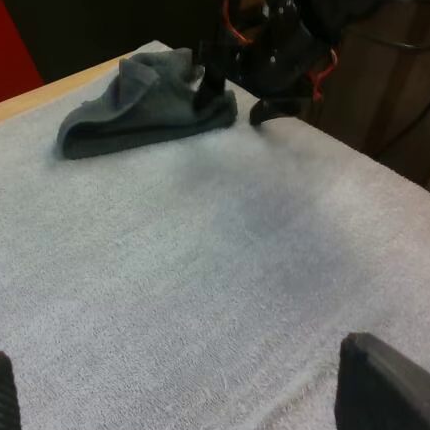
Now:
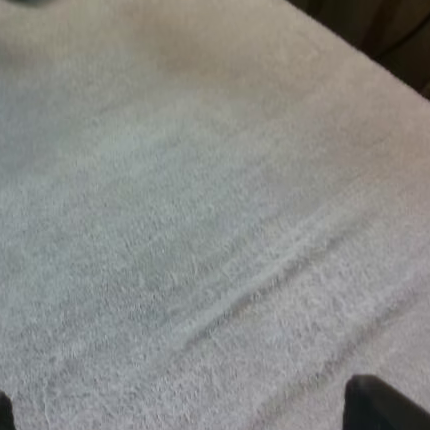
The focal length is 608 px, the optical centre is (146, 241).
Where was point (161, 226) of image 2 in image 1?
[187, 337]
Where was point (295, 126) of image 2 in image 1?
[308, 231]
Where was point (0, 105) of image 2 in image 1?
[30, 236]
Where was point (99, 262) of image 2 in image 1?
[130, 378]
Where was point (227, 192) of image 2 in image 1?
[248, 299]
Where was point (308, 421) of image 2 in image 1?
out of view
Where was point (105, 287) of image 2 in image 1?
[137, 403]
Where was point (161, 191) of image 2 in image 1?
[185, 303]
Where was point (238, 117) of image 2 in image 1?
[252, 227]
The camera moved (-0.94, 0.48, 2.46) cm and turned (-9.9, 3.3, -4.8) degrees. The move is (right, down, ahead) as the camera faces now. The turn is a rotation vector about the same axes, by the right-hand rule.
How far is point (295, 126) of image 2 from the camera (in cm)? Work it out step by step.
In image 1: (308, 231)
Lens distortion: small
Corrected for the turn = (308, 231) rotated by (9.9, -3.3, 4.8) degrees = (278, 138)
Shift in x = 278 - 295 = -17 px
Pixels from centre = 278 - 146 = 132 px
Depth = (focal length * move right - pixels from centre * move ahead) / shift = (608 * (-0.94) - 132 * 2.46) / (-17) = (-571.52 - 324.72) / (-17) = -896.24 / (-17) = 52.7 cm
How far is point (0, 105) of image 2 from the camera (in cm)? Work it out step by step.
In image 1: (30, 236)
Lens distortion: small
Corrected for the turn = (30, 236) rotated by (9.9, -3.3, 4.8) degrees = (-4, 117)
Shift in y = 117 - 105 = 12 px
Pixels from centre = 117 - 241 = -124 px
Depth = (focal length * move down - pixels from centre * move ahead) / shift = (608 * 0.48 - (-124) * 2.46) / 12 = (291.84 - (-305.04)) / 12 = 596.88 / 12 = 49.7 cm
